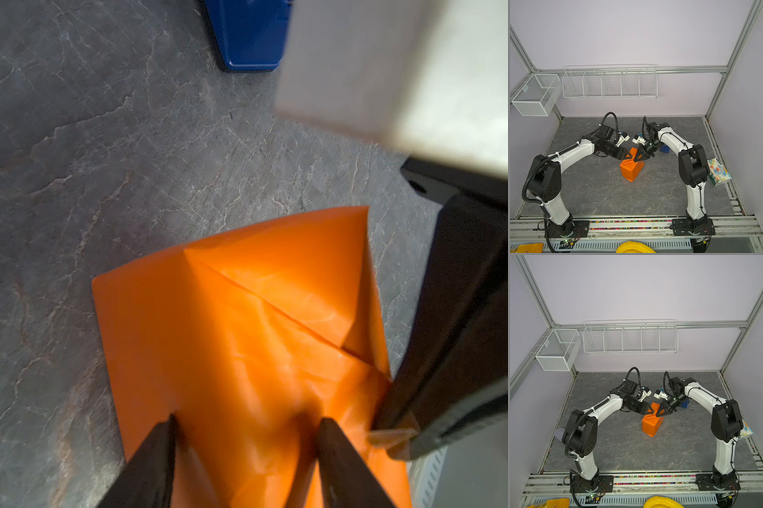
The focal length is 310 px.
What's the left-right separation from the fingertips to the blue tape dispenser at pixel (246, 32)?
Right by 0.008 meters
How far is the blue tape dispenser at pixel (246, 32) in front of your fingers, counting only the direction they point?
0.208 meters
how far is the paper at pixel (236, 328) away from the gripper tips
0.039 meters
